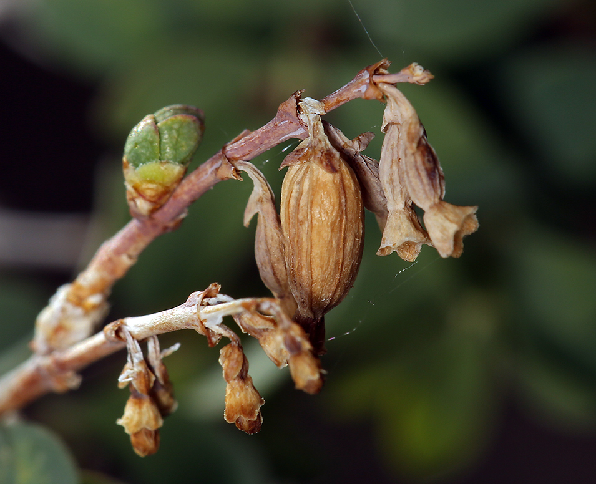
**Along the viewing direction, how far away is the ribbed seed capsule at (319,227)? In millimeters, please. Digits only.**
38

**Can you measure the ribbed seed capsule at (319,227) to the green leaf bud at (160,155)? In millimeters, please. Digits only.**
9

**Is it more than 70 mm from the camera to the green leaf bud at (160,155)?**
no

**From where this photo was taken, how far away is the spot at pixel (418,141)? In millimeters, please. Digits only.**
36

**In this picture, how far from the camera is the spot at pixel (63,308)? In millimeters, please. Digits only.**
50

**What's the camera's distance to the spot at pixel (292,258)? In millimeters, please. Digits only.**
38

**What's the camera depth reading for the spot at pixel (141,174)? In millimeters, please. Digits only.**
41

